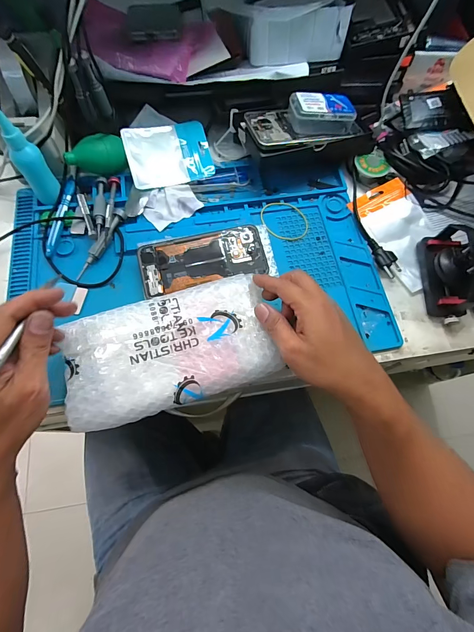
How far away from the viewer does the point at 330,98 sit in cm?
43.7

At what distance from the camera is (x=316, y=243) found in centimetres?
44.6

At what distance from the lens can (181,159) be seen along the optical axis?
1.517 feet

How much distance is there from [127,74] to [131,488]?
59.4cm

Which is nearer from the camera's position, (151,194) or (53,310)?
(53,310)

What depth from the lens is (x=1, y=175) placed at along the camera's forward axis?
1.433ft

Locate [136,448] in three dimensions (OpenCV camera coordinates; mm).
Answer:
(-169, 221, 528)

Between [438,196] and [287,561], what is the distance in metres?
0.518

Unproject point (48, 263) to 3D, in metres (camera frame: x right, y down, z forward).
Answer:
(-0.248, -0.069, 0.415)

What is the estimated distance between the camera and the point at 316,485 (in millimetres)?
480

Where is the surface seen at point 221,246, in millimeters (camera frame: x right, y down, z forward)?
(-20, -92, 416)

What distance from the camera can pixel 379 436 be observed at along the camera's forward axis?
0.975ft

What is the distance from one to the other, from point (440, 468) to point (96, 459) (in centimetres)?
50.8

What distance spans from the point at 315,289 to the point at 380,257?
15.2cm

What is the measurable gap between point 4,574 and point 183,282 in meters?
0.329

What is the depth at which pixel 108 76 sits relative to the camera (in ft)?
1.377

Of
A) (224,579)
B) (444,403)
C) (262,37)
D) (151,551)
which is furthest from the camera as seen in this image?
(444,403)

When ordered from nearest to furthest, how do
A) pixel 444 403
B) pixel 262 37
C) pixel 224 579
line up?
pixel 224 579
pixel 262 37
pixel 444 403

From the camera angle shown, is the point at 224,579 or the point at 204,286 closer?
the point at 224,579

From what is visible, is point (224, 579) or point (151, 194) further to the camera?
point (151, 194)

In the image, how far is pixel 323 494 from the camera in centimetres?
46.8

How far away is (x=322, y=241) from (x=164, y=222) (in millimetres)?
223

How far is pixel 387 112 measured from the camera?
0.521 m
